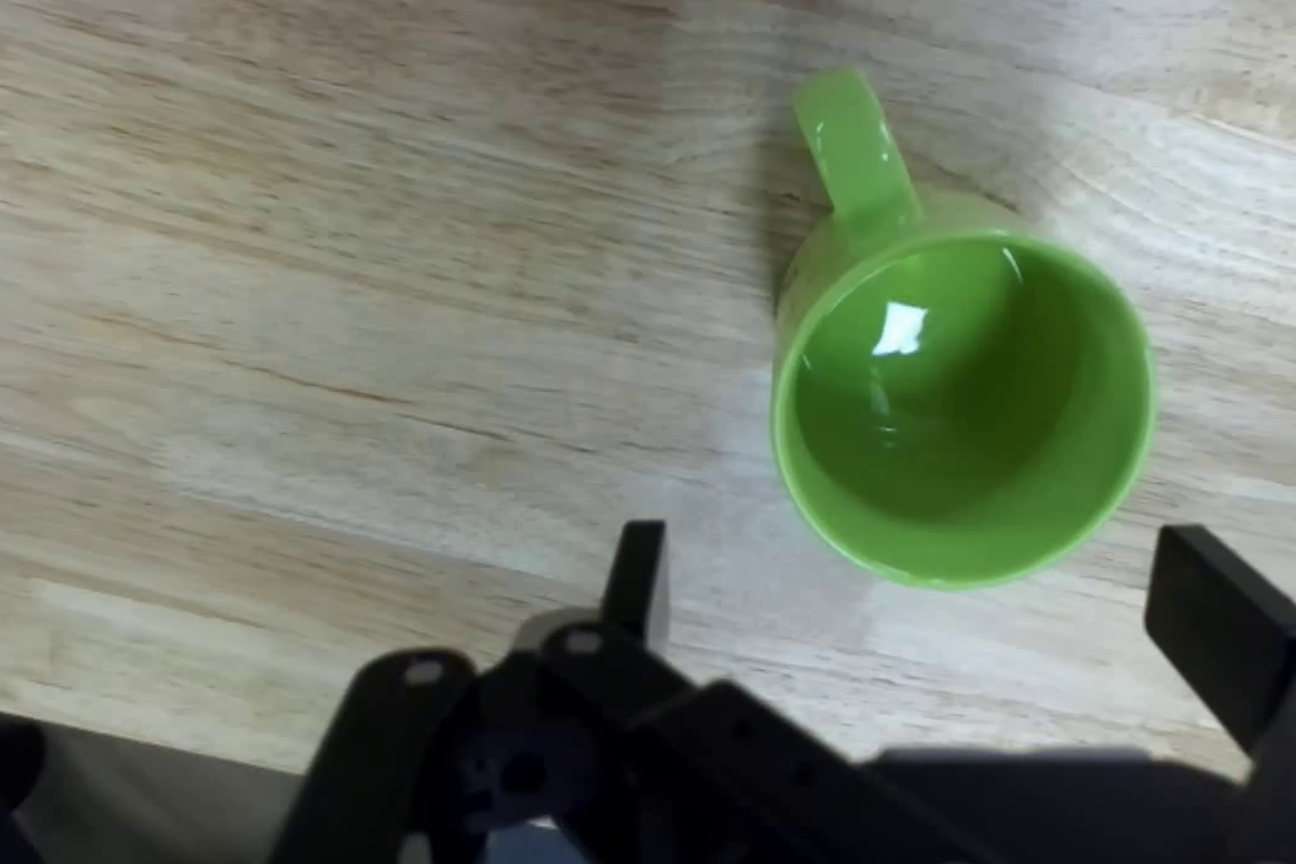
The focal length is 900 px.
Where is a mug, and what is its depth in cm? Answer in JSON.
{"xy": [961, 395], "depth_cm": 28.7}
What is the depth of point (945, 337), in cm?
28.3
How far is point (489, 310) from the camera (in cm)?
29.5
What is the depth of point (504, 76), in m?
0.27
